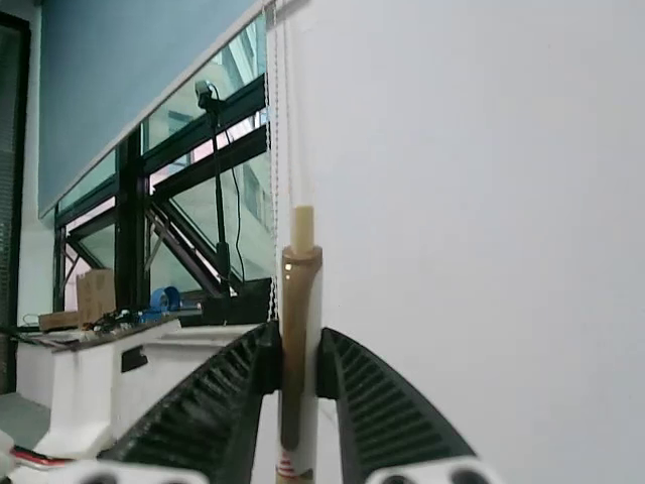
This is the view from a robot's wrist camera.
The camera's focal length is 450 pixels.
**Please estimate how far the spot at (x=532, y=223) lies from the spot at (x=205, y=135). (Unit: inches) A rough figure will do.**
45

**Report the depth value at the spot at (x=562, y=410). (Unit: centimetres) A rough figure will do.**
43

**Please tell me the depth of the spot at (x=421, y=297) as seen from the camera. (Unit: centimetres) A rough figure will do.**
53

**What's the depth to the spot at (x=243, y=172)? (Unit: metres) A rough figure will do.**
1.24

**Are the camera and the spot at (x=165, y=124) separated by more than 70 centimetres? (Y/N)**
Y

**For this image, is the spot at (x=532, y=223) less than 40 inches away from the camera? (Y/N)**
Y

